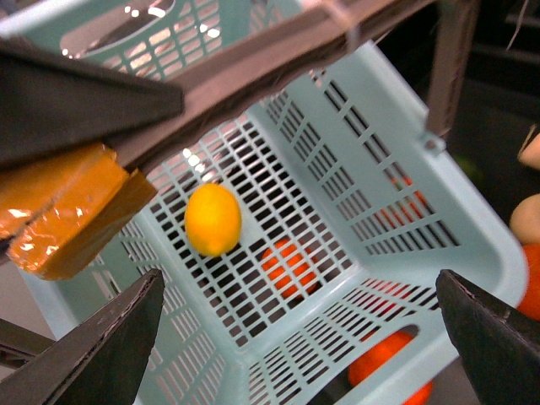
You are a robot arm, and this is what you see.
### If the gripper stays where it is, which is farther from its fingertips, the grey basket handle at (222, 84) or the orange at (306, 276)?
the orange

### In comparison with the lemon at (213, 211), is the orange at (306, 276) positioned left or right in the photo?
right

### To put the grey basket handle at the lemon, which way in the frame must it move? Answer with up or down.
down

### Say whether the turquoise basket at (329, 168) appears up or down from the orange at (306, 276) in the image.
up

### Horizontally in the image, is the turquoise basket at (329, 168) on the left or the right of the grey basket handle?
right

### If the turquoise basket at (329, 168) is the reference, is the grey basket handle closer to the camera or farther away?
closer

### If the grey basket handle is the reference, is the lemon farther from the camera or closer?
farther

